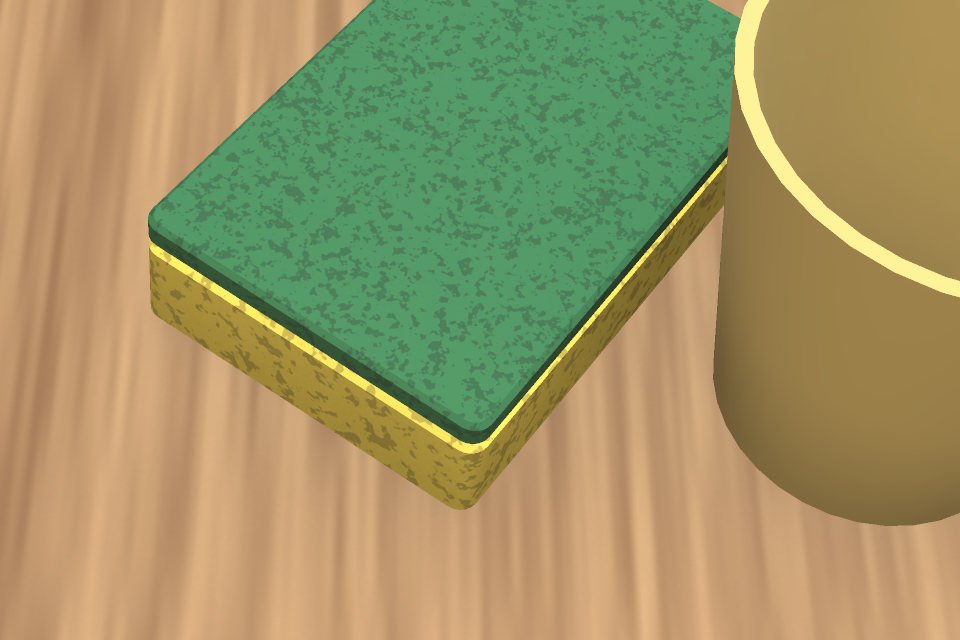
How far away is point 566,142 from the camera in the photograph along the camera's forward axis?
39.6cm

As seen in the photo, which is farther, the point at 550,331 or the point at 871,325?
the point at 550,331

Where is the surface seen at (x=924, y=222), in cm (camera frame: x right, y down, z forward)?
(8.4, -1.8, 40.9)

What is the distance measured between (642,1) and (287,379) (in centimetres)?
10.3

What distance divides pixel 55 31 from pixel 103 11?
0.011 meters

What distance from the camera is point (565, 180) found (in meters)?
0.391

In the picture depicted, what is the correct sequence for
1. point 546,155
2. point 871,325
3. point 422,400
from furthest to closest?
point 546,155
point 422,400
point 871,325

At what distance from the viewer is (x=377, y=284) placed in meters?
0.373

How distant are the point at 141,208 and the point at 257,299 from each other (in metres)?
0.053

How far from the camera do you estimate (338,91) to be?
1.304ft

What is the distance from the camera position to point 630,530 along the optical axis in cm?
38.3

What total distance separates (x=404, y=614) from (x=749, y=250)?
85mm

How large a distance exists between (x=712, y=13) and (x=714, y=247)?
45 millimetres

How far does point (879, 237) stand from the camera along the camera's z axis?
16.29 inches

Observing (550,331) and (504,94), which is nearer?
(550,331)

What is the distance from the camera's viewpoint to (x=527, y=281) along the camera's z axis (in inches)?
14.83

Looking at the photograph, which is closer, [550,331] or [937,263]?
[550,331]

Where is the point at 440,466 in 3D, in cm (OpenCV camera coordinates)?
(-0.7, 2.5, 37.2)

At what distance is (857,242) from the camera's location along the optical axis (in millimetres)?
319

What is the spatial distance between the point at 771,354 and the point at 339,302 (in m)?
0.073

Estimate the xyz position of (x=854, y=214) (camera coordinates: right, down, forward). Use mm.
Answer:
(70, -20, 409)

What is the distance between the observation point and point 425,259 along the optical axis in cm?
37.7

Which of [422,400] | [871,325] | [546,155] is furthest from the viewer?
[546,155]
